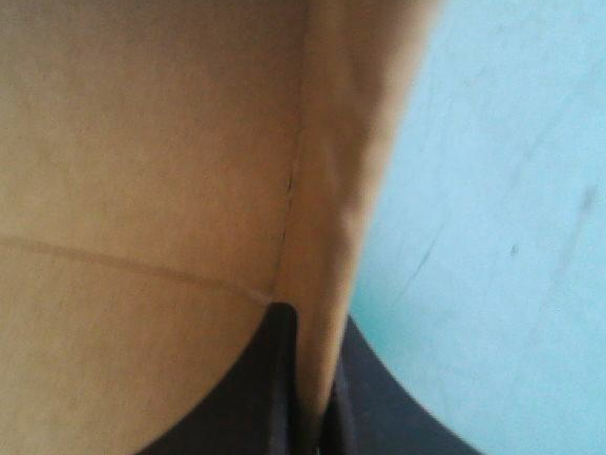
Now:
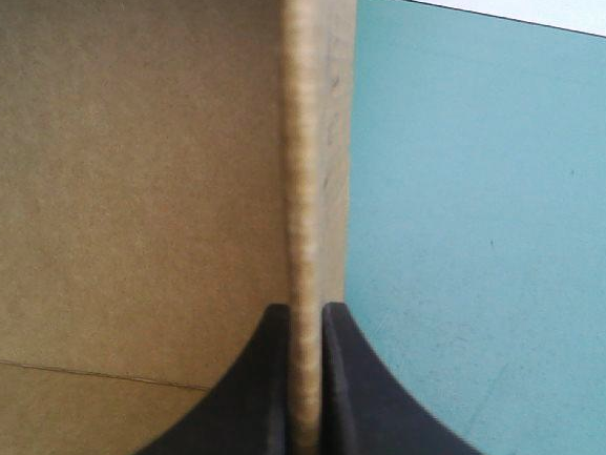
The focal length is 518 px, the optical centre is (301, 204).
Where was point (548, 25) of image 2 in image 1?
out of view
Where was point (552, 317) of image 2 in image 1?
out of view
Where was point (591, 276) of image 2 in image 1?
out of view
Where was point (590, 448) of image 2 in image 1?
out of view
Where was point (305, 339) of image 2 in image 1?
moved
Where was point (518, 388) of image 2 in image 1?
out of view
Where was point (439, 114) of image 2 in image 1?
out of view
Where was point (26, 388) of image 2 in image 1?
out of view
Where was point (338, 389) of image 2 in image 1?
on the gripper
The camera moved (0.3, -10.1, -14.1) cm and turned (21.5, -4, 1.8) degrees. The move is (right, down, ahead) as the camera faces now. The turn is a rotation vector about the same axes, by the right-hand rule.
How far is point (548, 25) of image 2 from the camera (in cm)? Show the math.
Same point in image 1: out of view, so can't triangulate
Estimated depth: about 46.0 cm
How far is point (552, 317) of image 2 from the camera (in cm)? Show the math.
Same point in image 1: out of view, so can't triangulate
Estimated depth: about 36.2 cm
